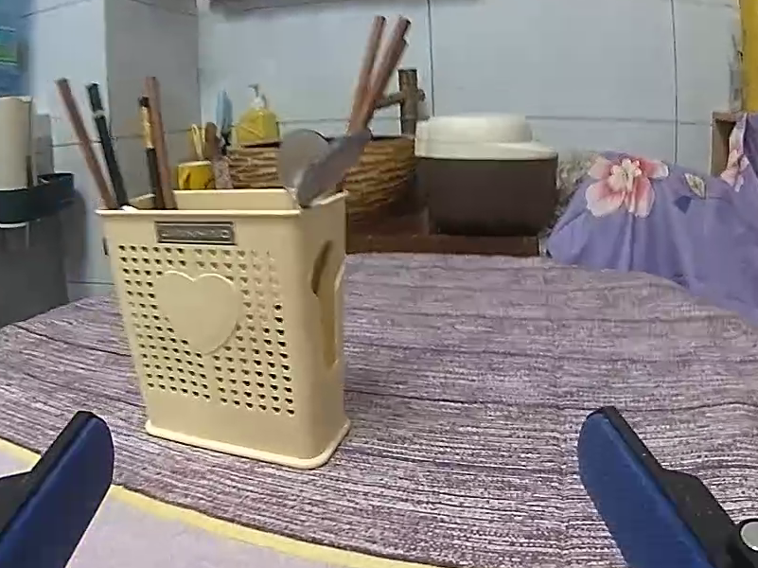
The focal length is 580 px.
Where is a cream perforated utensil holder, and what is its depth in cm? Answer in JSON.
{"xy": [230, 284], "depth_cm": 30.9}
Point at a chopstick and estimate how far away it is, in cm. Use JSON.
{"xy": [119, 190], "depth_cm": 34.5}
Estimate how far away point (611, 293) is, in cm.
56.7
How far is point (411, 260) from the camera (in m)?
0.752
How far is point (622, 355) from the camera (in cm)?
43.6
